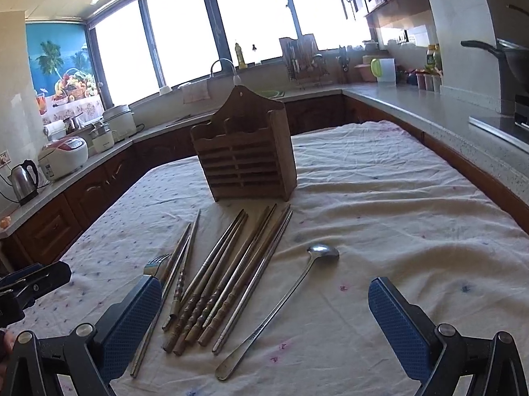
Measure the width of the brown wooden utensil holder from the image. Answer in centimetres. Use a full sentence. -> Width-wise, the brown wooden utensil holder comes in at 16 cm.
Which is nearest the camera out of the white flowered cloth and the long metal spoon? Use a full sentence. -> Out of the white flowered cloth and the long metal spoon, closest to the camera is the long metal spoon.
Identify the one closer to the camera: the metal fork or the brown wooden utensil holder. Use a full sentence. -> The nearer to the camera, of the metal fork and the brown wooden utensil holder, is the metal fork.
